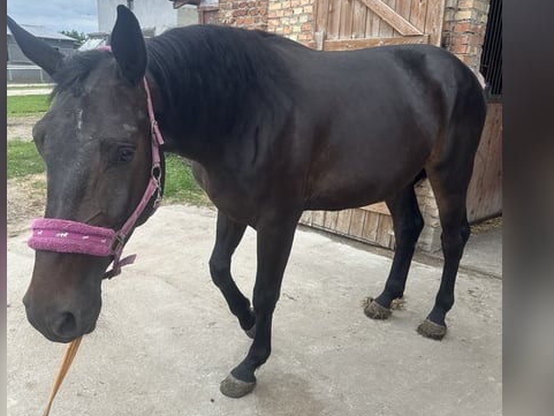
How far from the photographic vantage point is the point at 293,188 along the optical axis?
6.94 ft

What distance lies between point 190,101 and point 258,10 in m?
4.05

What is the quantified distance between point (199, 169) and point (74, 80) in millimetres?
897

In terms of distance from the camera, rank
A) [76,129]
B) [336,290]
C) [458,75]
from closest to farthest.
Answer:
1. [76,129]
2. [458,75]
3. [336,290]

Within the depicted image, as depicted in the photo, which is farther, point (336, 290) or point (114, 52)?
point (336, 290)

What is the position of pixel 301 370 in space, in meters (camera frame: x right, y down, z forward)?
(0.12, 0.83, 2.42)

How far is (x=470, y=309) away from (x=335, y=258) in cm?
117

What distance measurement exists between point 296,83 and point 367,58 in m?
0.63

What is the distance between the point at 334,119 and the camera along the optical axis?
2.27 metres

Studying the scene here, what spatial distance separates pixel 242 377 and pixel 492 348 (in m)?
1.50

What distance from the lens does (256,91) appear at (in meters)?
2.01

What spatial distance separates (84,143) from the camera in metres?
1.28

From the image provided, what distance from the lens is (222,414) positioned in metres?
2.05

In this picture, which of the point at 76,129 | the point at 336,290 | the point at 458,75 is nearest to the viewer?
the point at 76,129

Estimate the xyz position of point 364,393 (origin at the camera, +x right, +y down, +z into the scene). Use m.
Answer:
(0.41, 0.88, 2.26)

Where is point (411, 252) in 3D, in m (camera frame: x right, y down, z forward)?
(0.88, 0.30, 3.16)

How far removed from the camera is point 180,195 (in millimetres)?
5826

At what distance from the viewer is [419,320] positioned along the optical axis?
9.96 ft

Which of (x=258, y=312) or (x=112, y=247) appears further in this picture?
(x=258, y=312)

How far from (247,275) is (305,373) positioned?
1263 mm

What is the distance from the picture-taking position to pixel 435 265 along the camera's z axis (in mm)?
3975

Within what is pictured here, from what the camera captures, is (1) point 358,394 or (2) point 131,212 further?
(1) point 358,394

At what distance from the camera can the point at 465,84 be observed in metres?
2.85
